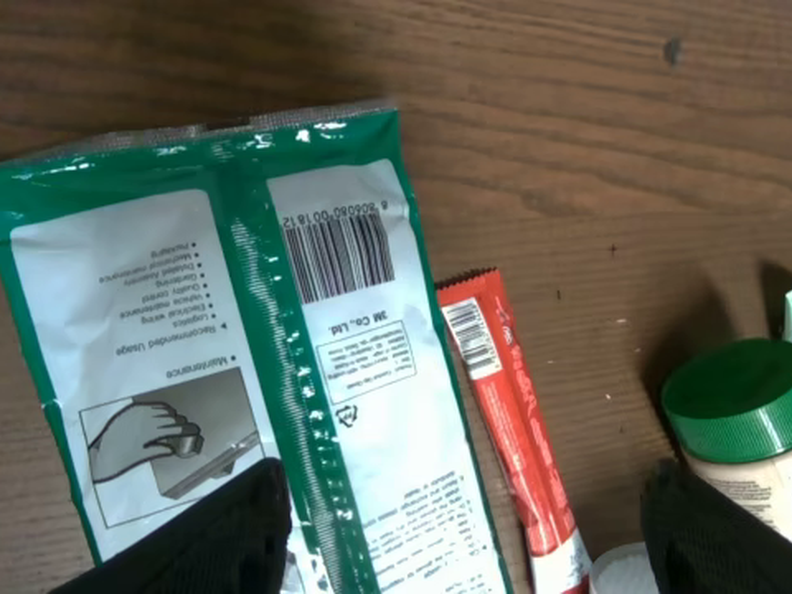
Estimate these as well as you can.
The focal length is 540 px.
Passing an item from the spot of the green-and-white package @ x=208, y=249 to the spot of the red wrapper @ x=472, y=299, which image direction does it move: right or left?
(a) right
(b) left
a
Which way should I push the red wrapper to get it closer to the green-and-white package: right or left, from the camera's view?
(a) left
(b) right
a
